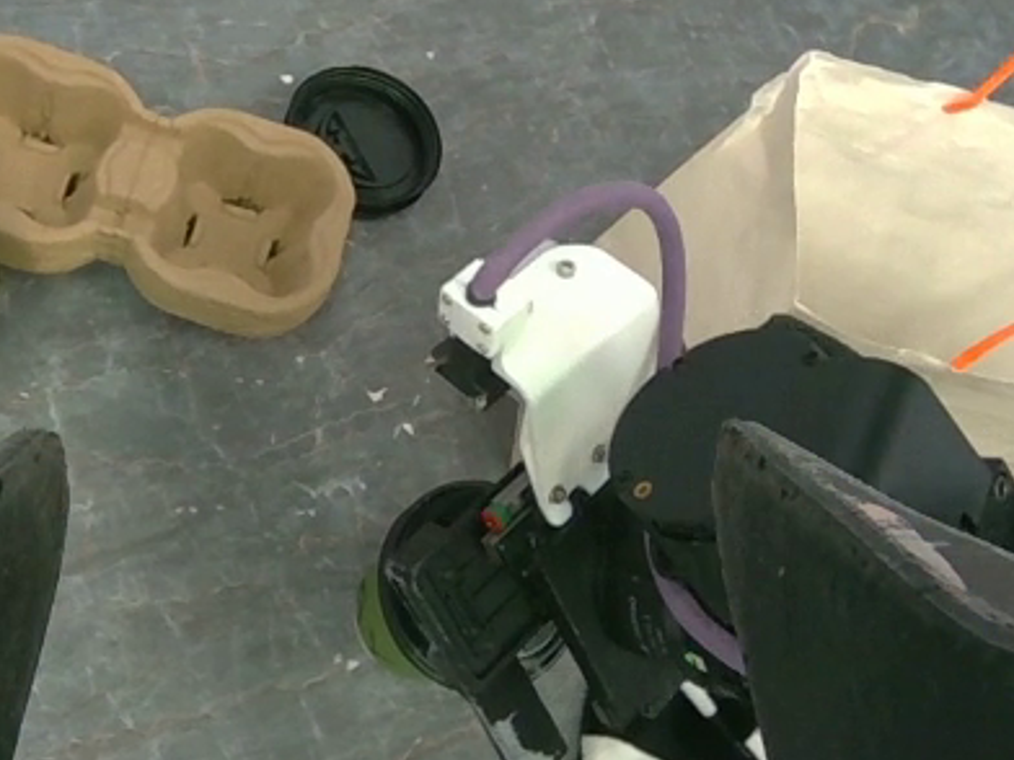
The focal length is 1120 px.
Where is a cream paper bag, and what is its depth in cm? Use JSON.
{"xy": [880, 218], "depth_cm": 53.4}
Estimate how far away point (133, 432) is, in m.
0.570
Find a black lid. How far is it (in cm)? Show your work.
Position in the image: (355, 104)
Opposite edges: (324, 71), (418, 195)
Size in pixels = sqrt((418 - 324)**2 + (195 - 71)**2) = 156 px
True size ~ 9.1 cm
Distance = focal length * true size / size in pixels = 1120 * 9.1 / 156 = 65.3 cm
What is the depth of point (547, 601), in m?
0.346
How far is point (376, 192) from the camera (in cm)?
63.9
